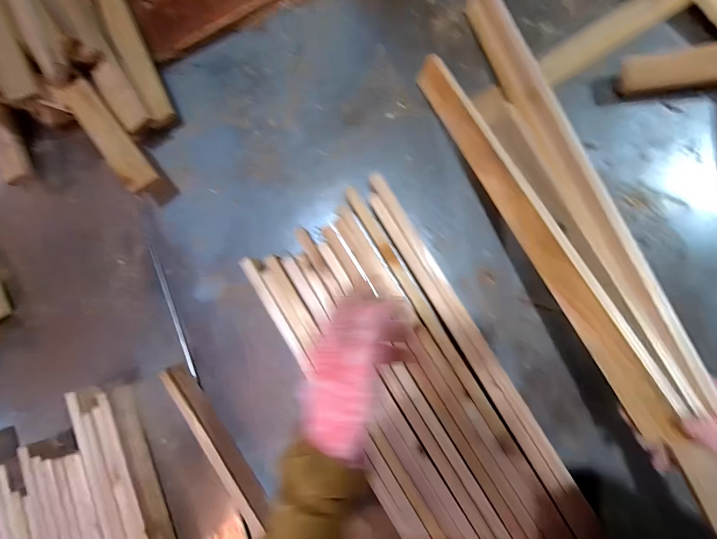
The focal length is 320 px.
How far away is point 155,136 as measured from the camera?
0.467 m

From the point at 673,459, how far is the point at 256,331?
47.3 cm

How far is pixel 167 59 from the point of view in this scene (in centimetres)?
48.7

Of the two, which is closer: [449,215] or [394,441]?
[394,441]

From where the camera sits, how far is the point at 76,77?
1.432ft

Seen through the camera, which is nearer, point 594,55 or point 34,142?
point 594,55

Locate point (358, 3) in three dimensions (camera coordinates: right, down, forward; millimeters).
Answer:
(-1, -394, 482)

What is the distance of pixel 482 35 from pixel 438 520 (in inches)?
24.38

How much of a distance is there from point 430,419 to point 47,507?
544 millimetres

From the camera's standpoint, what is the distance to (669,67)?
40.5 centimetres

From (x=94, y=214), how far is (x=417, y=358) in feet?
1.713

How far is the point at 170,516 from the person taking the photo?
0.441 meters

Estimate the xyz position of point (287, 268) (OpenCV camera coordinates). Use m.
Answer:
(-0.093, 0.000, 0.416)

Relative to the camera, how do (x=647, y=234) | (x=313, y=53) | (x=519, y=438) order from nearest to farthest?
(x=519, y=438) → (x=647, y=234) → (x=313, y=53)

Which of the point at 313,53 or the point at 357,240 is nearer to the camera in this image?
the point at 357,240

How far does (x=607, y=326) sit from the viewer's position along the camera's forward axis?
0.990ft

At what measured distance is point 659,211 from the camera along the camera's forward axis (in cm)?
42.2

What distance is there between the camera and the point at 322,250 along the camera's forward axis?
416 millimetres

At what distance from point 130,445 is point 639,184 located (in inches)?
30.06

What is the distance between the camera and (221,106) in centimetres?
48.5

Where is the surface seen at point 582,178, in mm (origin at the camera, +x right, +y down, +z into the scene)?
(237, -96, 346)

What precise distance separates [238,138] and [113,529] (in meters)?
0.557

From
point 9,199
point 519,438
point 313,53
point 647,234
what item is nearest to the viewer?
point 519,438
